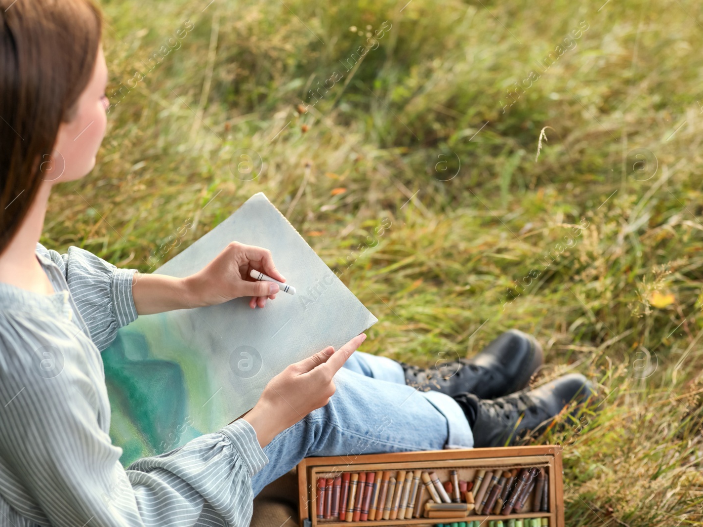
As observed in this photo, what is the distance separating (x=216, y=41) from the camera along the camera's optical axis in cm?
256

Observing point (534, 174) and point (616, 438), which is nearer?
point (616, 438)

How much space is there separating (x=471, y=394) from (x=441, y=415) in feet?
0.50

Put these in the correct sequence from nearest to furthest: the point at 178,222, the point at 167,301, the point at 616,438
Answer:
the point at 167,301 < the point at 616,438 < the point at 178,222

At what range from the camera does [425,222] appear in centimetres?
237

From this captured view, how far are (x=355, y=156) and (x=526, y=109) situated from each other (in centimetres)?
84

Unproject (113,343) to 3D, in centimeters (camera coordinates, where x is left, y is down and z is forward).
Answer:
(49, 17, 126)

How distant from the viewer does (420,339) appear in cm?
197

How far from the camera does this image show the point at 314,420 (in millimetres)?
1212

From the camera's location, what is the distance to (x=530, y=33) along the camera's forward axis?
307 centimetres

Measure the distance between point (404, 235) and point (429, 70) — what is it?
1022 mm

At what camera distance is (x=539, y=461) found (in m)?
1.29

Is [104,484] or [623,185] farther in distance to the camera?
[623,185]

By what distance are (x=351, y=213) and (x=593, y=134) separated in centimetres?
113

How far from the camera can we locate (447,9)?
9.71 feet

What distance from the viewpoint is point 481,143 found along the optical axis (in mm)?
2700

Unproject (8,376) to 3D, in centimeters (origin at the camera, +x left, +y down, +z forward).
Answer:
(45, 15, 79)

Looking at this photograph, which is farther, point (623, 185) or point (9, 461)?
point (623, 185)

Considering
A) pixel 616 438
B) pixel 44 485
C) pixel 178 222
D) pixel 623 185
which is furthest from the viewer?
pixel 623 185

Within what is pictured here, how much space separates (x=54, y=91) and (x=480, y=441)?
1208 mm

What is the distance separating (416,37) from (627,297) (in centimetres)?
157

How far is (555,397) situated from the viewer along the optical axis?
1.64 meters

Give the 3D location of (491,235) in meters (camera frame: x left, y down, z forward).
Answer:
(-0.54, -0.11, 2.34)
